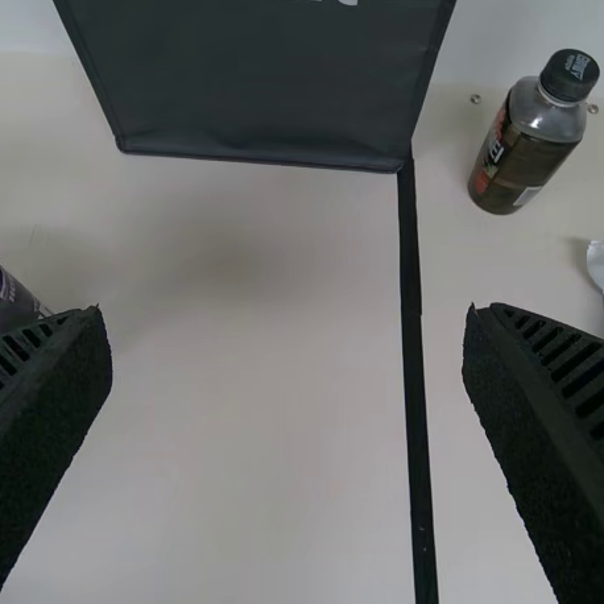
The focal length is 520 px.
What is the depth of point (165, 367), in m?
0.437
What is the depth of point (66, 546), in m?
0.376
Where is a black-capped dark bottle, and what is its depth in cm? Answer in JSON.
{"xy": [538, 128], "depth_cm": 41.8}
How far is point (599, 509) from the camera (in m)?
0.062
